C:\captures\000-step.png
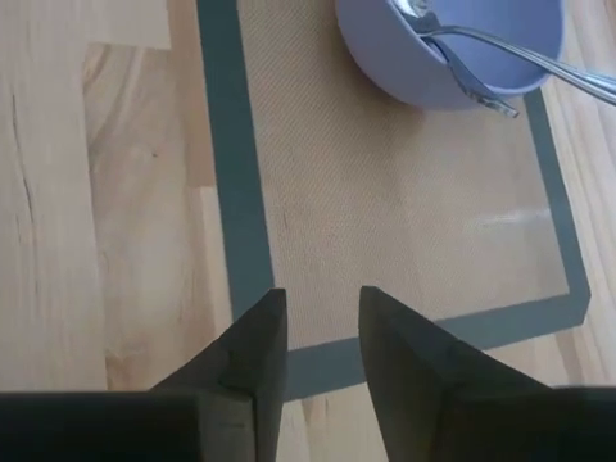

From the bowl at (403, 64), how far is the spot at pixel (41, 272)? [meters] 0.202m
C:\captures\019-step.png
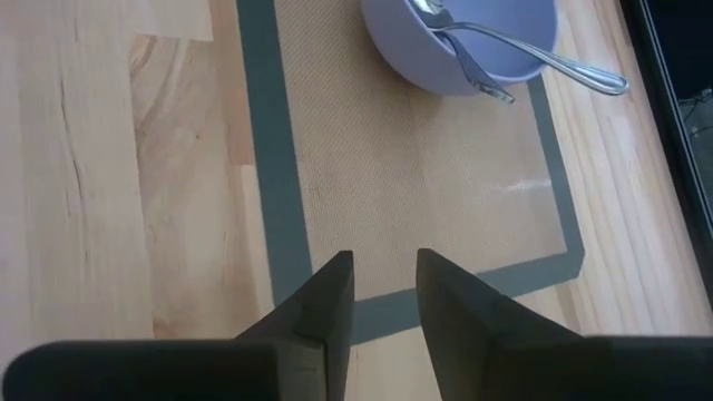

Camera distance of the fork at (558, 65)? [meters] 0.231m
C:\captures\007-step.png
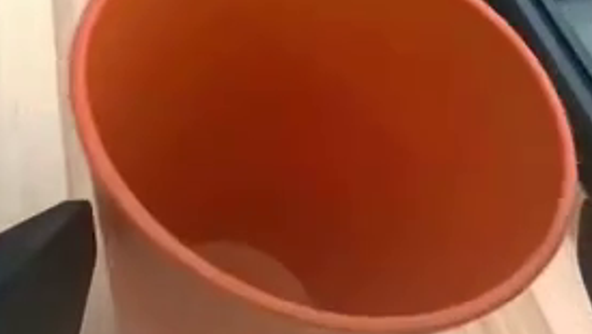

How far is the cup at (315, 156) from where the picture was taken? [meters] 0.163m
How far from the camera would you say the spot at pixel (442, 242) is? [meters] 0.133m
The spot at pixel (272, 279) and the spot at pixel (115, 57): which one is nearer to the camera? The spot at pixel (115, 57)
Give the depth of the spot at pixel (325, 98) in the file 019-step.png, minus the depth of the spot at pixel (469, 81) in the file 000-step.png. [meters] 0.037m
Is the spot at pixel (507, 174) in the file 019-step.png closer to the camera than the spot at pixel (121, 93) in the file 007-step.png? No
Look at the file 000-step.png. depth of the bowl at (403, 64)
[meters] 0.221m
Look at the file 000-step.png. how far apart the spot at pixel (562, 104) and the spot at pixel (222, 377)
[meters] 0.423m
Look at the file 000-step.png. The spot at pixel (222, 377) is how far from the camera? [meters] 0.061m
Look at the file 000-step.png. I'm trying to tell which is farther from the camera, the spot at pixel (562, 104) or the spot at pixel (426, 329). The spot at pixel (562, 104)
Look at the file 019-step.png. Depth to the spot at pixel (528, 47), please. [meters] 0.239m
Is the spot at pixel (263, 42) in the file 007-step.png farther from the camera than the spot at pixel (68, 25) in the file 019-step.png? No
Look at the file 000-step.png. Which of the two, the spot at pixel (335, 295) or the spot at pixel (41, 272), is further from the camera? The spot at pixel (335, 295)
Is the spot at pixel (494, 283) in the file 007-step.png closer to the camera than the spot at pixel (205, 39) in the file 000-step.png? Yes
